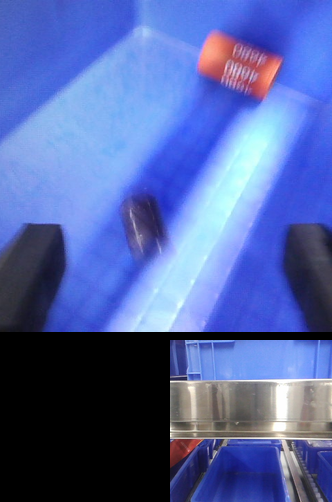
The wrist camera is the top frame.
<question>Could you tell me how long the small dark cylindrical capacitor at 142,225 is in the real world? Reply in plain English.</question>
<answer>About 58 mm.</answer>
<question>To pick up the small dark cylindrical capacitor at 142,225, how wide is it across? Reply in plain English.</question>
<answer>About 33 mm.</answer>
<question>Of the small dark cylindrical capacitor at 142,225 and the blue bin at 58,138, which one is farther from the camera? Reply in plain English.</question>
<answer>I think the blue bin.</answer>
